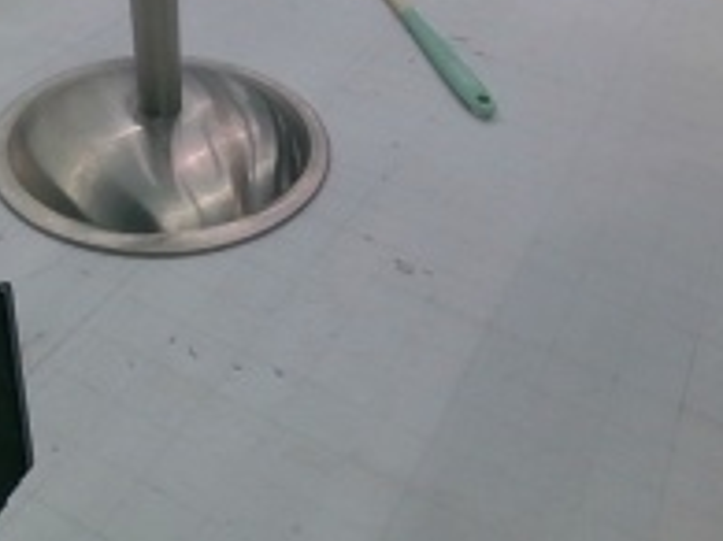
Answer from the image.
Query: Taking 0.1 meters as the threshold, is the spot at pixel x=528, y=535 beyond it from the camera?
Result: yes
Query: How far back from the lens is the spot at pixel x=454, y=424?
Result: 0.266 meters
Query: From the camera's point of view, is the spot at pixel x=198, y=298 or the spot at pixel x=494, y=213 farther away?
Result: the spot at pixel x=494, y=213
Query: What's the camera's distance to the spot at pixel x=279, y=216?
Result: 0.327 meters
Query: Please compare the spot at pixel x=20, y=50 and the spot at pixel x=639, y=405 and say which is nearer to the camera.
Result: the spot at pixel x=639, y=405
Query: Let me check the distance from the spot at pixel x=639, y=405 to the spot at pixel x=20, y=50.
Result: 0.333 meters
